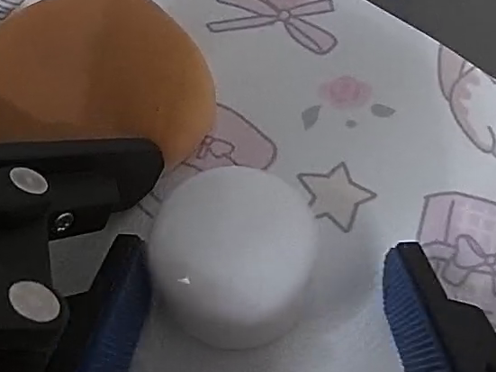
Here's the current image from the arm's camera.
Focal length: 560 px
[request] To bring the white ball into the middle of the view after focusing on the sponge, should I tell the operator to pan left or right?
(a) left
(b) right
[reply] (b)
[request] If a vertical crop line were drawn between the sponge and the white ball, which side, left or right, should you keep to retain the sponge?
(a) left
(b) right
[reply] (a)
